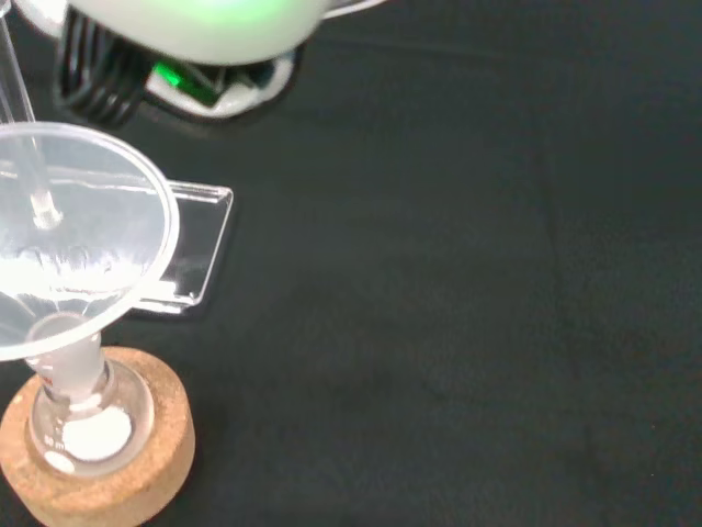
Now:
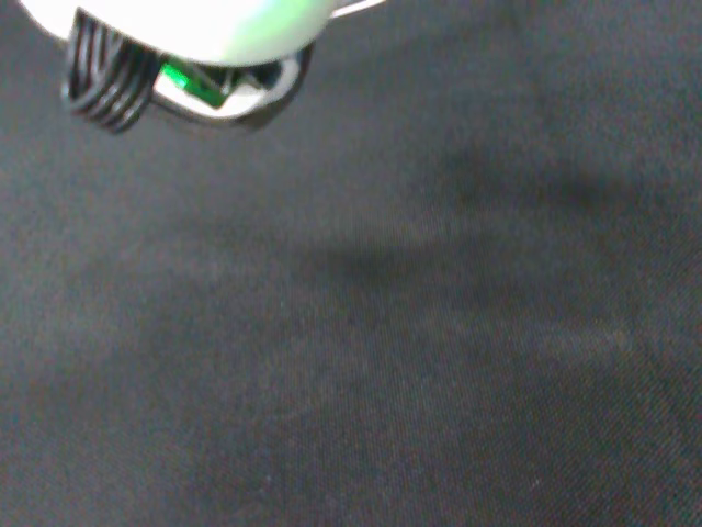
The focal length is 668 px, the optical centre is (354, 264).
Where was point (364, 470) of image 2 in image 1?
[485, 456]
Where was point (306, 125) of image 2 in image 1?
[459, 282]
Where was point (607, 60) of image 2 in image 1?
[607, 306]
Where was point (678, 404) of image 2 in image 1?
[608, 465]
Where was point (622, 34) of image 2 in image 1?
[616, 294]
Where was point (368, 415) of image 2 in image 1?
[487, 435]
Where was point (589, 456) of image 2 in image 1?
[573, 474]
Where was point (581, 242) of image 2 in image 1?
[583, 389]
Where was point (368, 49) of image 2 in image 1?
[492, 249]
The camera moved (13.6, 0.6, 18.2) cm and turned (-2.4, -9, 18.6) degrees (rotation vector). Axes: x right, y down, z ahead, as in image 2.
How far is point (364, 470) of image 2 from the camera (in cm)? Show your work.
Match in image 1: (485, 456)
Lens distortion: small
Corrected for the turn = (485, 456) rotated by (2.4, 9, -18.6) degrees = (648, 364)
Parallax in x = 648 − 364 = 284 px
Pixels from centre = 648 − 354 = 294 px
Depth = (focal length × move right − pixels from centre × move ahead) ÷ parallax = (668 × 13.6 − 294 × 18.2) ÷ 284 = (9084.8 − 5350.8) ÷ 284 = 3734 ÷ 284 = 13.1 cm
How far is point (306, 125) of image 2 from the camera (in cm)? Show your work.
Match in image 1: (459, 282)
Lens distortion: small
Corrected for the turn = (459, 282) rotated by (2.4, 9, -18.6) degrees = (564, 201)
Parallax in x = 564 − 306 = 258 px
Pixels from centre = 564 − 354 = 210 px
Depth = (focal length × move right − pixels from centre × move ahead) ÷ parallax = (668 × 13.6 − 210 × 18.2) ÷ 258 = (9084.8 − 3822) ÷ 258 = 5262.8 ÷ 258 = 20.4 cm
